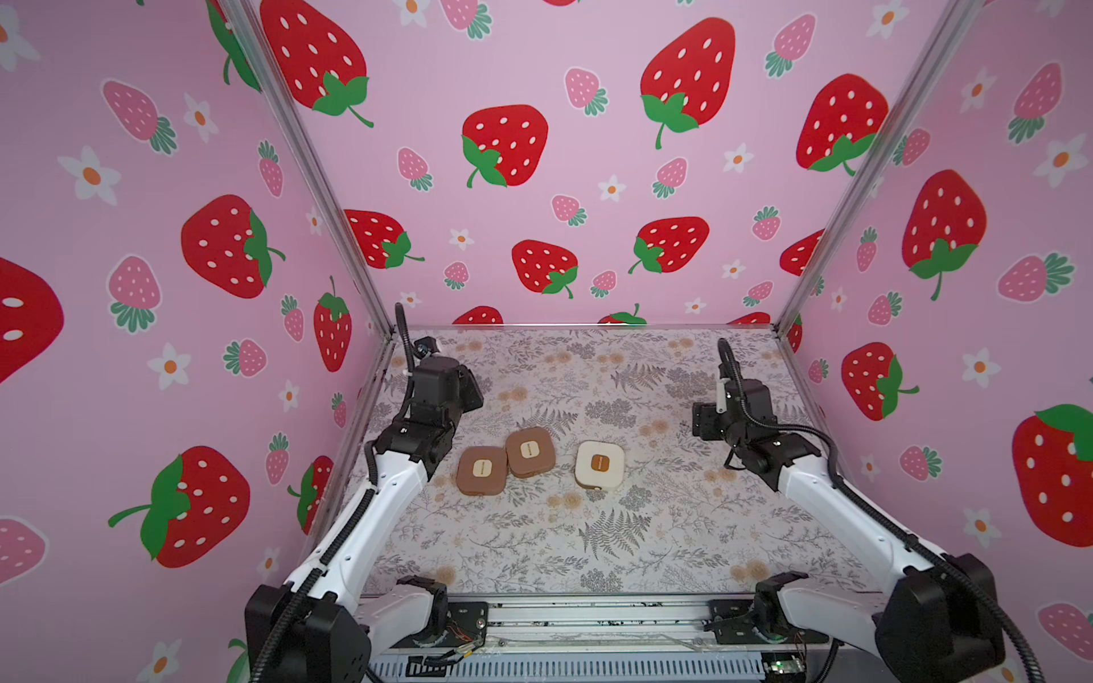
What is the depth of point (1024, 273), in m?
0.603
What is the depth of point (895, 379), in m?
0.841
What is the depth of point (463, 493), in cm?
90.9
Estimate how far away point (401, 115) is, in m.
0.832
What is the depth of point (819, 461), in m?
0.566
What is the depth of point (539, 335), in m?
1.212
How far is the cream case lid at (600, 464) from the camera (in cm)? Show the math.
Edges: (600, 441), (600, 488)
Real size ≈ 10.5 cm
Apparent size = 488 − 441 = 47 px
Focal length ≈ 420 px
Distance from the camera = focal length × real size ÷ apparent size = 420 × 10.5 ÷ 47 = 93.8 cm
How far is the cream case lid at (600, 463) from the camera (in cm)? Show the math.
Edges: (575, 463), (624, 463)
Real size ≈ 11.3 cm
Apparent size = 624 − 575 = 49 px
Distance from the camera = focal length × real size ÷ apparent size = 420 × 11.3 ÷ 49 = 96.9 cm
